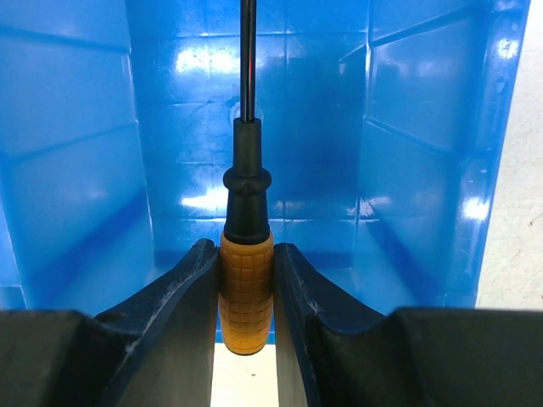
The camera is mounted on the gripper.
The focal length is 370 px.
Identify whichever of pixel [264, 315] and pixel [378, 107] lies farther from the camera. Pixel [378, 107]
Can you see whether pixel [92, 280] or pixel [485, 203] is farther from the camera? Pixel [92, 280]
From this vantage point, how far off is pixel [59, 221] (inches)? 5.3 inches
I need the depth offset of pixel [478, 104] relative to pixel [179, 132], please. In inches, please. -4.4 inches
